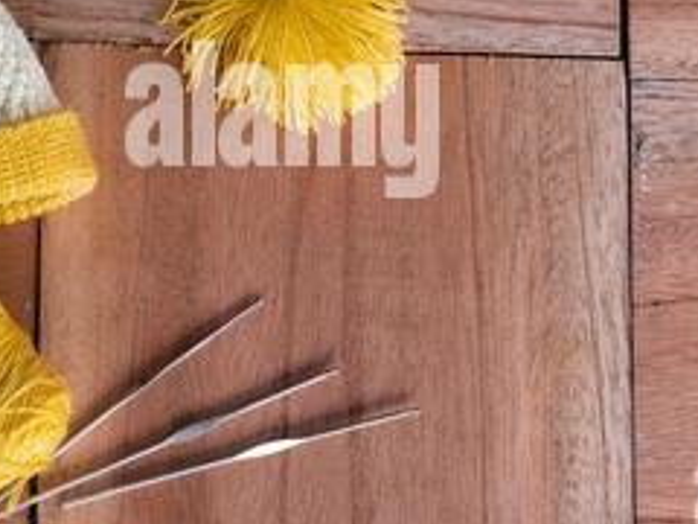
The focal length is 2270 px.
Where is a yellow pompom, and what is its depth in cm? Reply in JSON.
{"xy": [295, 16], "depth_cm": 82.8}
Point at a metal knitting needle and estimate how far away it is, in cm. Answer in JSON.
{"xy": [239, 458], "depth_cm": 83.9}
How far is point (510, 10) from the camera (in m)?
0.863
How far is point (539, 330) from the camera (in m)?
0.857
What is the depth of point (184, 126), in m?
0.848
